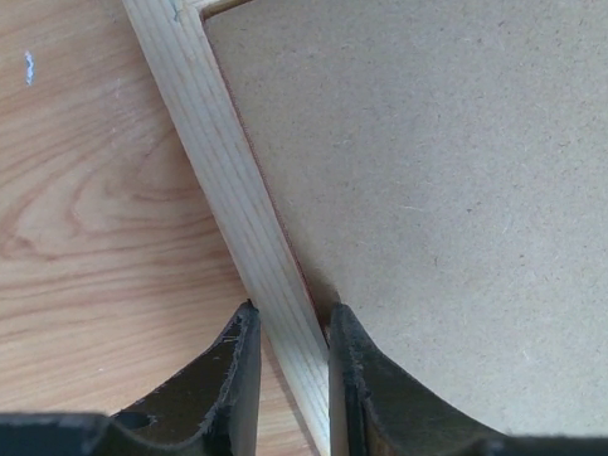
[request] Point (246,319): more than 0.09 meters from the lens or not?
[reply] yep
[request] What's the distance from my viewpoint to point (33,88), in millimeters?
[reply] It's 127 millimeters away.
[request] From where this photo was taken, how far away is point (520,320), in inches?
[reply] 6.4 inches.
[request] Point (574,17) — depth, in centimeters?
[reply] 13.0 centimeters, roughly.
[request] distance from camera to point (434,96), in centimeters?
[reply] It's about 13.6 centimeters away.
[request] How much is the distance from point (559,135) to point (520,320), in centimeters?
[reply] About 5.6 centimeters apart.
